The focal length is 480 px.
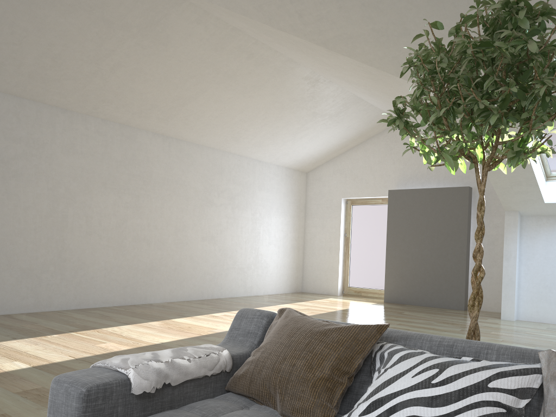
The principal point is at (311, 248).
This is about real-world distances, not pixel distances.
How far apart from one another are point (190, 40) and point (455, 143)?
507 centimetres

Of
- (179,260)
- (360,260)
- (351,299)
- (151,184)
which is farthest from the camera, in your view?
(360,260)

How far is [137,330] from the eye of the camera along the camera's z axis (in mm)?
5326

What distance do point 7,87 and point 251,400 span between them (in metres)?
6.01

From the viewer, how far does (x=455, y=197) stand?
8.82 m

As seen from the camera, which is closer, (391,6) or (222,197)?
(391,6)

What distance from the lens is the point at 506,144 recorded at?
1882mm

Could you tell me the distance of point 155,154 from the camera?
25.6 feet

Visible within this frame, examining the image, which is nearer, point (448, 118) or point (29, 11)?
point (448, 118)

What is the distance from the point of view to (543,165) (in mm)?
6839

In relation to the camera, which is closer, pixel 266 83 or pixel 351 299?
pixel 266 83

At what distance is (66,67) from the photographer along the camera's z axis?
585cm

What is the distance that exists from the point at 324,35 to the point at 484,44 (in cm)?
379

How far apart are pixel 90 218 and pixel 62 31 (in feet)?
8.52

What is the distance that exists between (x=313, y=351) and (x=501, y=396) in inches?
24.0

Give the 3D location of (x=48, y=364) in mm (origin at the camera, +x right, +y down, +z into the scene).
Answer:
(-2042, 898, 3745)

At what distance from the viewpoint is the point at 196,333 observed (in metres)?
5.34

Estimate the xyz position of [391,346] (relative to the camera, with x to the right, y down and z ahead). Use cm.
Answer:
(27, 33, 164)

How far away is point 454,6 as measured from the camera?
4317 mm

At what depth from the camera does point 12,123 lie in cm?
609

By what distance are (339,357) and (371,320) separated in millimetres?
5445

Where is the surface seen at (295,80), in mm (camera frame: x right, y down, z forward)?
(-250, -2589, 7409)

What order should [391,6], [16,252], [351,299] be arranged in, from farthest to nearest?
1. [351,299]
2. [16,252]
3. [391,6]
